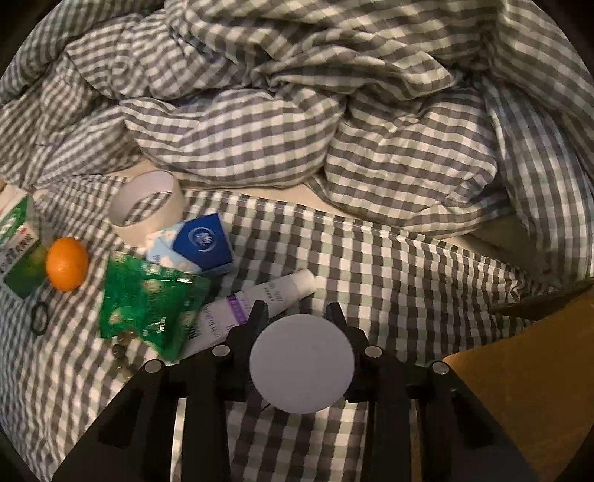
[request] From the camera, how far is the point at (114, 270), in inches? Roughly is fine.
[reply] Around 5 inches
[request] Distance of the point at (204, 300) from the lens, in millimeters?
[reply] Around 152 millimeters
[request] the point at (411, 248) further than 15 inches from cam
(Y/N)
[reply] N
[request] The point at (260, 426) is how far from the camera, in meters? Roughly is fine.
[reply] Around 0.12 meters
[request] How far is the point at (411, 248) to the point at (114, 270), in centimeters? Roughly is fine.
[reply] Around 26 centimeters
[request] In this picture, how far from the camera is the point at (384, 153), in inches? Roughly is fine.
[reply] Around 8 inches
